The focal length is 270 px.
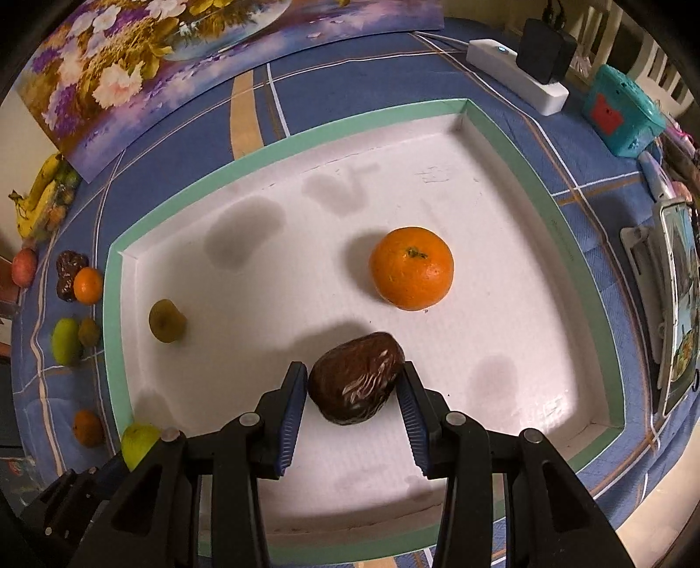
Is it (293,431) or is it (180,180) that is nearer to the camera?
(293,431)

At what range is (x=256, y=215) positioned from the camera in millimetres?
161

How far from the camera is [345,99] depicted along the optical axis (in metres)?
0.176

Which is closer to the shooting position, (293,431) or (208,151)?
(293,431)

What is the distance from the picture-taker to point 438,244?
109 millimetres

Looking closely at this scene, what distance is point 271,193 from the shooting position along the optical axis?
0.535 ft

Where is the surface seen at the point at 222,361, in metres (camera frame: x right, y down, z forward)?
(-0.073, 0.036, 0.141)

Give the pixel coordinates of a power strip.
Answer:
[516, 80]

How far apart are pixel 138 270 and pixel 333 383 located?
7.34 inches

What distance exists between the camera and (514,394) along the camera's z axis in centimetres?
11.6

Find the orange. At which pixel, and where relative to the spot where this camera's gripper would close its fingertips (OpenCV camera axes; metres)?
(411, 268), offset (0.024, -0.050, -0.022)

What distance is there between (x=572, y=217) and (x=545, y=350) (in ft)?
0.330

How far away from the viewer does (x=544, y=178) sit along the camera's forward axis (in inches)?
5.59

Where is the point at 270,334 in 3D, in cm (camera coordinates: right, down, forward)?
(-4.3, 1.9, 14.1)

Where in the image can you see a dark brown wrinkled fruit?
(355, 379)

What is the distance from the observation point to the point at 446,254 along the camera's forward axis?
109 millimetres

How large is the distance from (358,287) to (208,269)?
0.098 metres

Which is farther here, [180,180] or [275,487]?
[180,180]

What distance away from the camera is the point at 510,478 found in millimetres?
60

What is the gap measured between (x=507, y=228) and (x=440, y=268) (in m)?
0.071
